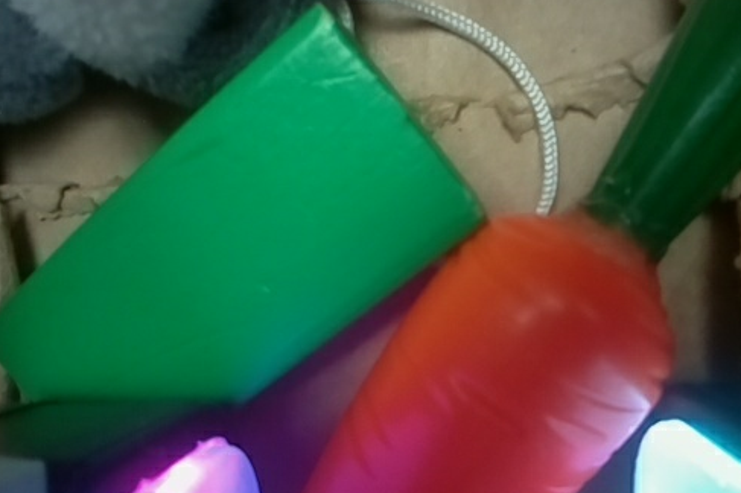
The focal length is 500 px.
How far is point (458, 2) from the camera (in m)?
0.071
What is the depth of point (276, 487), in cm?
7.8
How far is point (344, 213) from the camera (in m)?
0.064
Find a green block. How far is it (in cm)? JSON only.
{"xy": [300, 198], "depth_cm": 6.4}
